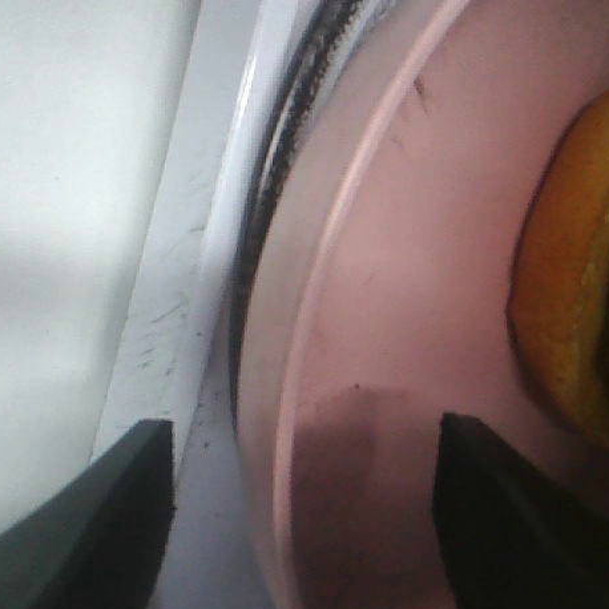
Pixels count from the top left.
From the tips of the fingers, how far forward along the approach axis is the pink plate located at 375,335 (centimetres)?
3.8 centimetres

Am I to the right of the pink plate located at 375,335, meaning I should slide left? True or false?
False

